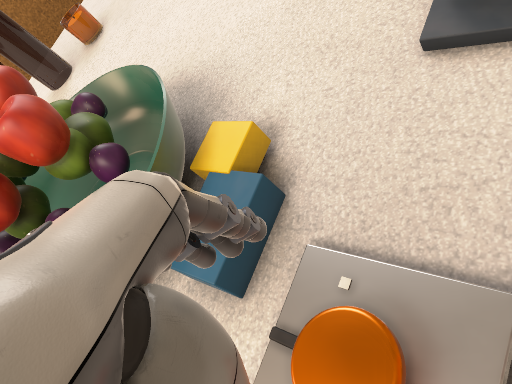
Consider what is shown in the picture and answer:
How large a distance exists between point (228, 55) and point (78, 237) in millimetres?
520

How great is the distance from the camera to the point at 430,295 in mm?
258

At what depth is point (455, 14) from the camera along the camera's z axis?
1.158 ft

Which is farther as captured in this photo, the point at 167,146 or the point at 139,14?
the point at 139,14

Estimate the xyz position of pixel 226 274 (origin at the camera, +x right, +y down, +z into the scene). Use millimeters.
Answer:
(-25, 69, 339)

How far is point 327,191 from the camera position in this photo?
362 millimetres

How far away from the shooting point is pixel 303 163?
1.293ft

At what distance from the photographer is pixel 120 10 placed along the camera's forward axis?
0.962 meters

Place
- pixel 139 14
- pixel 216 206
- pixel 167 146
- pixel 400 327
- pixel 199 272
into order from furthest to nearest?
pixel 139 14 > pixel 167 146 > pixel 199 272 > pixel 400 327 > pixel 216 206

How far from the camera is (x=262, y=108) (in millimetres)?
472

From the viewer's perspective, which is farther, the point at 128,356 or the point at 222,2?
the point at 222,2

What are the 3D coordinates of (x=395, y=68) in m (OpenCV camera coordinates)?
(0.132, -0.117, 0.385)

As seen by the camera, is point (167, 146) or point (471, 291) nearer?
point (471, 291)

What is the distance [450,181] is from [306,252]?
121 millimetres

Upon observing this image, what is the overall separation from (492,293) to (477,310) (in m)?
0.013

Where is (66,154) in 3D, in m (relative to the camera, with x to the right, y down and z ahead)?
(-0.187, -0.037, 0.400)

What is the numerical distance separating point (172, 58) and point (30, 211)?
0.370 metres

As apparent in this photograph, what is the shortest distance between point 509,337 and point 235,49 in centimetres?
47.7

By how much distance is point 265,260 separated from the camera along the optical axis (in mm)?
365

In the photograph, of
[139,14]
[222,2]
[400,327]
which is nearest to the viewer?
[400,327]

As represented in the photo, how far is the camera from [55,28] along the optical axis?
1.427 m

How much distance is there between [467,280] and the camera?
0.263 metres

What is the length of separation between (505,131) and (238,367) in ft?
0.916
